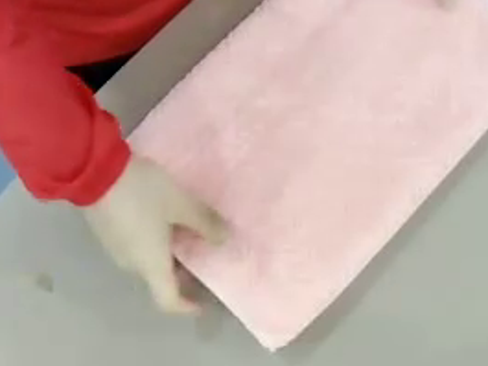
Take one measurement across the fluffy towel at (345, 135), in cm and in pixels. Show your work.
Real span ≈ 24.5 cm
Opposite edges: (237, 27), (417, 207)
Apparent span = sqrt((417 - 237)^2 + (207 - 27)^2) = 255 px
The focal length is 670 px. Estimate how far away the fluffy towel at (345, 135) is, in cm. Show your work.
Depth = focal length * real span / apparent span = 670 * 24.5 / 255 = 64.4 cm
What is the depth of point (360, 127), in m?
0.608
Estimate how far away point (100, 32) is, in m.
0.668
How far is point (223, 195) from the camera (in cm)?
60.4
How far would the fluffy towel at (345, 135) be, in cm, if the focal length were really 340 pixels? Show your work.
Depth = focal length * real span / apparent span = 340 * 24.5 / 255 = 32.7 cm
